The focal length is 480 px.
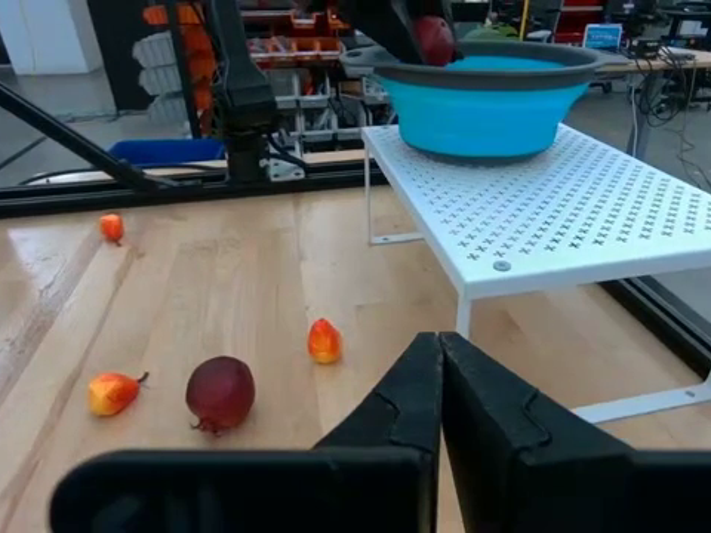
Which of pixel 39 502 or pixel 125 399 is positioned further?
pixel 125 399

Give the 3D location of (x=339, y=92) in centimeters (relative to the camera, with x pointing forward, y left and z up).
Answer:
(230.3, 7.0, 83.1)

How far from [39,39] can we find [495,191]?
552.8 cm

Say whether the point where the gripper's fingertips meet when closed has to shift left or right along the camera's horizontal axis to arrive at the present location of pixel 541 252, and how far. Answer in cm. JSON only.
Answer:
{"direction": "right", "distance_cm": 9.1}

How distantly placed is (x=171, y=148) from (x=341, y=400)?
92.88 inches

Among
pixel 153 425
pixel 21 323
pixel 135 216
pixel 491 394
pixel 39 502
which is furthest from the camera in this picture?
pixel 135 216

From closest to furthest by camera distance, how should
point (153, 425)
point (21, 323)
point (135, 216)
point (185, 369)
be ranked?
point (153, 425) < point (185, 369) < point (21, 323) < point (135, 216)

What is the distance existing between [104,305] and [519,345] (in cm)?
40.1

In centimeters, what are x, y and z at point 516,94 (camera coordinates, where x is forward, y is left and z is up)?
(34.0, -11.7, 12.5)

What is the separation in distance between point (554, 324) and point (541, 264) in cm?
19.5

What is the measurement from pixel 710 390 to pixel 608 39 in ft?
8.805

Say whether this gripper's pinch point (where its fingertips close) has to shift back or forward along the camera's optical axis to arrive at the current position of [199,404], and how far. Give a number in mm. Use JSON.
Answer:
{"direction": "forward", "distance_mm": 223}

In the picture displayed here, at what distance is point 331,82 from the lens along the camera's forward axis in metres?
2.266

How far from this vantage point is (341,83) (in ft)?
7.533

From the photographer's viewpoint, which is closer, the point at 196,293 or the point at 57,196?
the point at 196,293

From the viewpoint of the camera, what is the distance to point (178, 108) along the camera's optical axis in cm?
267.9

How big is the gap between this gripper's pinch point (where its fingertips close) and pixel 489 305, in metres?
0.374

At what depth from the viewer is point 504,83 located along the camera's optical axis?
1.094 feet

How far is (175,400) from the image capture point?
376mm

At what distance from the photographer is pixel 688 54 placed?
2444 mm

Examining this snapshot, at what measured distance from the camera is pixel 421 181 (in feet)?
1.234

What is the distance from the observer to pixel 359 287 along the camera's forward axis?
1.644ft

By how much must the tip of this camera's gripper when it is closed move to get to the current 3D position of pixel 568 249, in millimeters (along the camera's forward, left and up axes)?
(167, -108, 29)

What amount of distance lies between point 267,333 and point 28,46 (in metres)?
5.454

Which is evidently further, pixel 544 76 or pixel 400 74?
pixel 400 74

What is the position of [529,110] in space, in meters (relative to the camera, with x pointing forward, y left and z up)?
(0.354, -0.132, 0.118)

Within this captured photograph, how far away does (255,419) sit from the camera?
35.4cm
